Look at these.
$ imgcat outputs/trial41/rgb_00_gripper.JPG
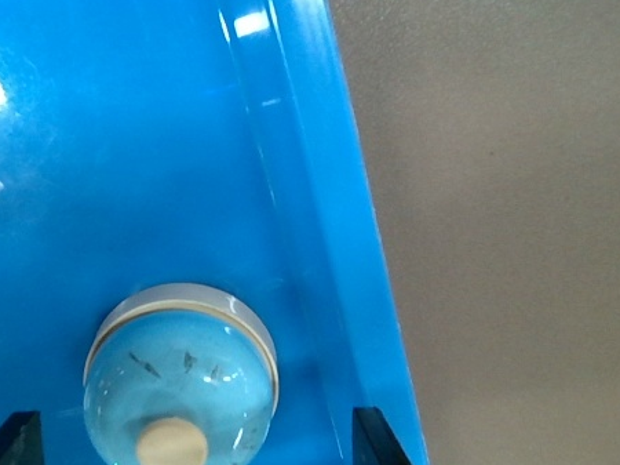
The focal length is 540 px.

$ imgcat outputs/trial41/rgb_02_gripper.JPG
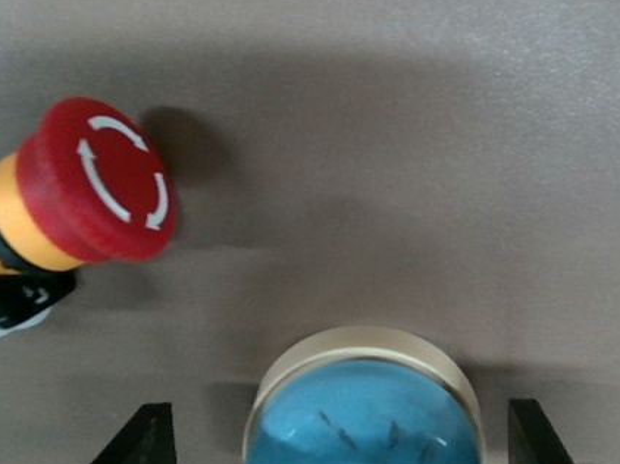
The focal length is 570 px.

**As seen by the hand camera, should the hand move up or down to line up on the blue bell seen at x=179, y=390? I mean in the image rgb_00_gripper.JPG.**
Up, as the camera sees it.

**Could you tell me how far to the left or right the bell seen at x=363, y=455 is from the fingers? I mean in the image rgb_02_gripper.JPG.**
Looks like 0.7 centimeters right.

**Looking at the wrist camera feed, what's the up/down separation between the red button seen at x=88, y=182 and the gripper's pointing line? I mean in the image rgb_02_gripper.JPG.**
6.9 centimeters up.

